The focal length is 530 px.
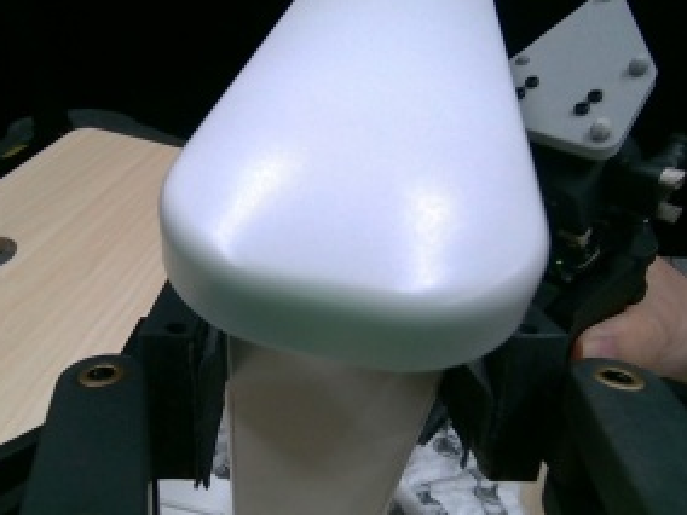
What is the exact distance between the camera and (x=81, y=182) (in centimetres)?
56.1

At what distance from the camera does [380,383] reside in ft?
0.294

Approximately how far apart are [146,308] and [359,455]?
0.375m

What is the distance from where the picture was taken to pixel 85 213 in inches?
20.55

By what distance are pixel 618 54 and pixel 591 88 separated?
1.8 centimetres

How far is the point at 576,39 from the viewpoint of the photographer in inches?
7.52

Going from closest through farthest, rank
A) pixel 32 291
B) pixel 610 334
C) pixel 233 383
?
pixel 233 383, pixel 610 334, pixel 32 291

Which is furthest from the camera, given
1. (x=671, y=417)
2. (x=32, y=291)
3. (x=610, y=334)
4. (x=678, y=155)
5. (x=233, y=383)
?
(x=32, y=291)

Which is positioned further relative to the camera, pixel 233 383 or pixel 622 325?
pixel 622 325

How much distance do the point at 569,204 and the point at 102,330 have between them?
14.45 inches

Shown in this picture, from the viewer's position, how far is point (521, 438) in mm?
84

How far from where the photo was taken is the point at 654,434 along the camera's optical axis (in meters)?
0.064

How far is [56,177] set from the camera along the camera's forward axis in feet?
1.845

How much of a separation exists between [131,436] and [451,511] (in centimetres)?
33.3

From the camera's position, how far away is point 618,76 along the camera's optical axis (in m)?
0.172

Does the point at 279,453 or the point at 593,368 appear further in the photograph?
the point at 279,453

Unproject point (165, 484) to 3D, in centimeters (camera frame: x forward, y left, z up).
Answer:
(31.4, 11.1, -14.2)

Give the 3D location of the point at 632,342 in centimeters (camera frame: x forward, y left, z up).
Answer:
(19.6, -10.1, -3.0)

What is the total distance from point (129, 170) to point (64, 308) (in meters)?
0.217

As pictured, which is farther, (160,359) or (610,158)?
(610,158)

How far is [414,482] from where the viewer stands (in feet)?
1.162

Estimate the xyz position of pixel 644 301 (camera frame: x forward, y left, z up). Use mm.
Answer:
(213, -114, -17)
